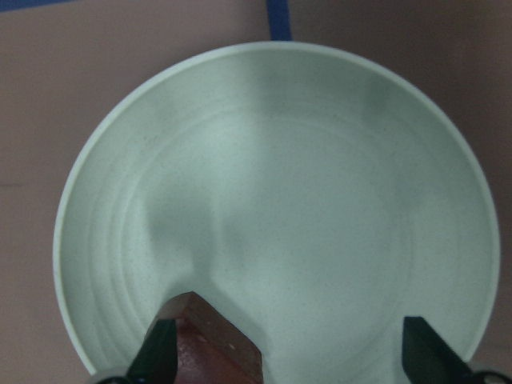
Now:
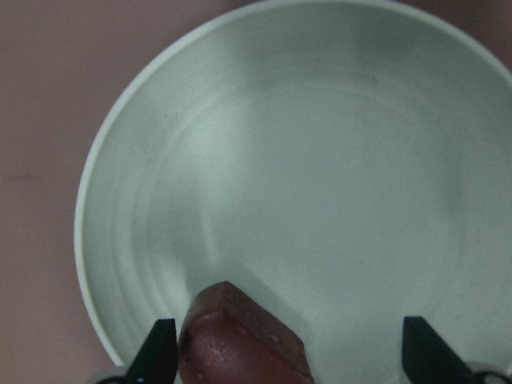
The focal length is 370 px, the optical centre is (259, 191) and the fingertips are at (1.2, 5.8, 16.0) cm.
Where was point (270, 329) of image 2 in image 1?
[229, 338]
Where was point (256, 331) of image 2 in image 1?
[214, 339]
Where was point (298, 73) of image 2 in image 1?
[267, 106]
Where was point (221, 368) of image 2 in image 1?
[179, 371]
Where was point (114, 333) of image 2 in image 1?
[85, 334]
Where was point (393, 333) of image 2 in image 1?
[346, 347]
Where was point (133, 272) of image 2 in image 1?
[106, 278]
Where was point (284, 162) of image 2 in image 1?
[251, 185]
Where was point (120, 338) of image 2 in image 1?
[90, 340]
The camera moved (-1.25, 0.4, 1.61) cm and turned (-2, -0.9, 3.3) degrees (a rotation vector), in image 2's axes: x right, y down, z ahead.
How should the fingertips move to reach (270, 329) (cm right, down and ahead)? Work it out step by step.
In image 1: (229, 338)
Lens distortion: small
Corrected for the turn = (229, 338) rotated by (2, 0.9, -3.3) degrees = (243, 324)
Parallax in x = 243 - 270 = -27 px
Pixels from centre = 243 - 259 = -16 px
Depth = (focal length · move right - pixels from centre · move ahead) / parallax = (370 · (-1.25) - (-16) · 1.61) / (-27) = (-462.5 - (-25.76)) / (-27) = -436.74 / (-27) = 16.2 cm
Right of the camera = (x - centre x) · depth / focal length = (270 - 259) · 16.2 / 370 = 0.5 cm
Down from the camera = (y - centre y) · depth / focal length = (329 - 191) · 16.2 / 370 = 6.0 cm
Offset = (right, down, depth) - fingertips = (0.5, 6.0, 16.2) - (1.2, 5.8, 16.0) = (-0.7, 0.2, 0.2) cm
If I closed now, would that point be between the fingertips? yes
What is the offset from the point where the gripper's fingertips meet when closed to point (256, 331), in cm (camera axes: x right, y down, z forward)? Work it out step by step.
In image 1: (214, 339)
Lens distortion: small
Corrected for the turn = (214, 339) rotated by (2, 0.9, -3.3) degrees = (229, 326)
Parallax in x = 229 - 256 = -27 px
Pixels from centre = 229 - 259 = -30 px
Depth = (focal length · move right - pixels from centre · move ahead) / parallax = (370 · (-1.25) - (-30) · 1.61) / (-27) = (-462.5 - (-48.3)) / (-27) = -414.2 / (-27) = 15.3 cm
Right of the camera = (x - centre x) · depth / focal length = (256 - 259) · 15.3 / 370 = -0.1 cm
Down from the camera = (y - centre y) · depth / focal length = (331 - 191) · 15.3 / 370 = 5.8 cm
Offset = (right, down, depth) - fingertips = (-0.1, 5.8, 15.3) - (1.2, 5.8, 16.0) = (-1.3, 0.0, -0.7) cm
If I closed now, would that point be between the fingertips? yes
